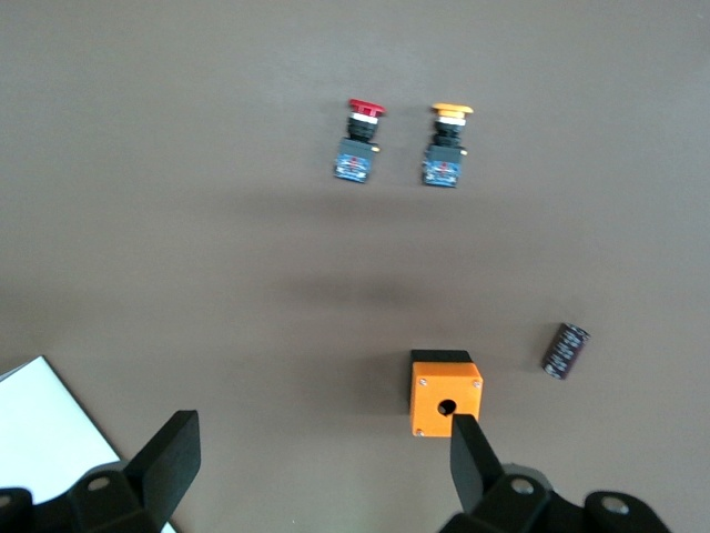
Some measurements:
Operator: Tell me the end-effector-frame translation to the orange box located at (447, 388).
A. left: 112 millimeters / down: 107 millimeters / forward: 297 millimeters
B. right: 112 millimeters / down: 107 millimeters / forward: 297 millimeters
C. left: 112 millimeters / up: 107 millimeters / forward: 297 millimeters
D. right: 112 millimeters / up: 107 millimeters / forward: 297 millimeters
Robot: B
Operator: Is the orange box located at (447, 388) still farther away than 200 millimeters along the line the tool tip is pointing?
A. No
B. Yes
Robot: B
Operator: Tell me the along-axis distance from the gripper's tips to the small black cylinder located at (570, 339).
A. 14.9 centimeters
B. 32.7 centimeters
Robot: B
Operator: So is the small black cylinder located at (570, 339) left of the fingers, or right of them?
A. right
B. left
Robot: A
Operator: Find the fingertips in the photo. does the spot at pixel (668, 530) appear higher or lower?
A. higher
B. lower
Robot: B
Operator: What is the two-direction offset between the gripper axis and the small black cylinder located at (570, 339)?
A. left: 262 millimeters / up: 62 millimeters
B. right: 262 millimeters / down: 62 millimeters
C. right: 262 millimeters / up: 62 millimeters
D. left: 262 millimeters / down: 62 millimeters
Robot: B
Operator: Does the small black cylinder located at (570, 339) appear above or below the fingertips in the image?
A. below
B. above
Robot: B
